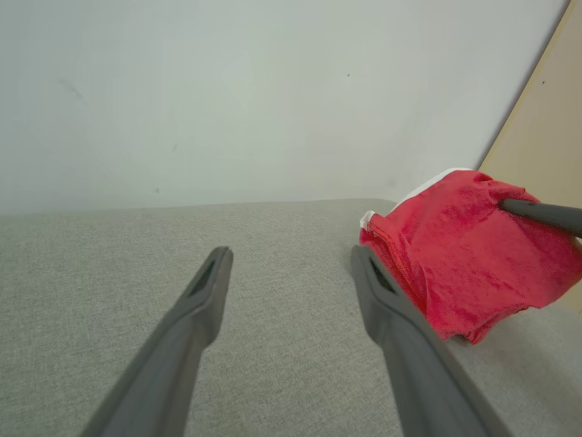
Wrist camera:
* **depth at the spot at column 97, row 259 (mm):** 232
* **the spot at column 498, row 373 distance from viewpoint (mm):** 236
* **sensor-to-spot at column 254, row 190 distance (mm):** 644
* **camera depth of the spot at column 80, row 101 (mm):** 399
